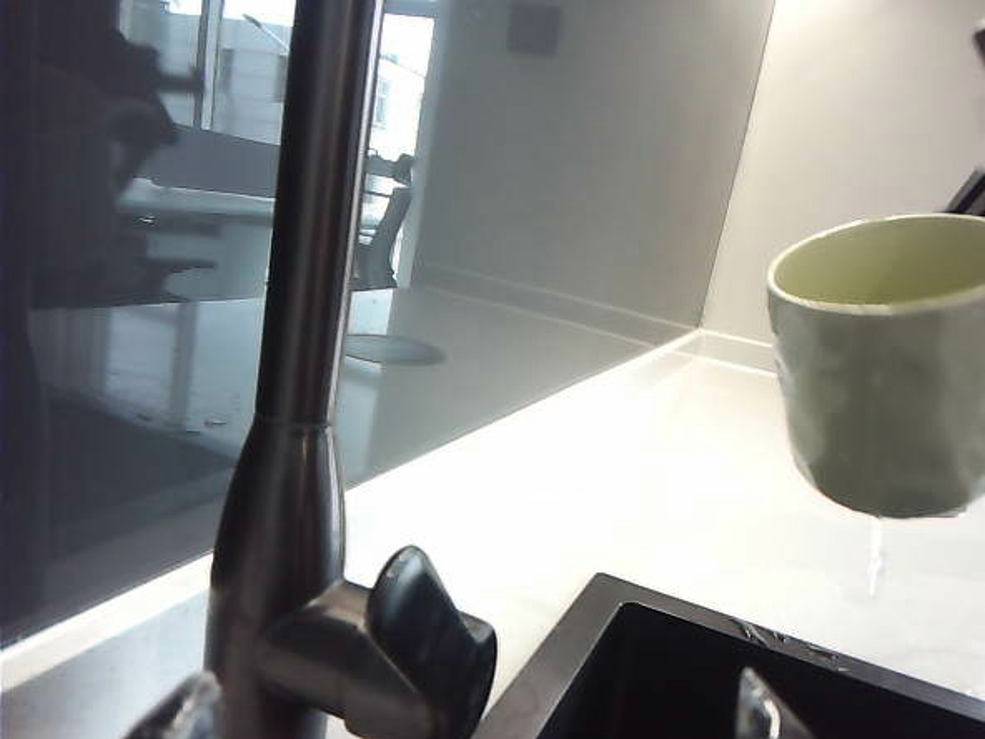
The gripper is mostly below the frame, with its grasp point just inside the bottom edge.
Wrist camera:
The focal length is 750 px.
1. Should the TCP slide left or right to align with the mug?
Right.
2. Tool tip moves 40 centimetres along its heading. Still short of the mug afterwards? True or false?
False.
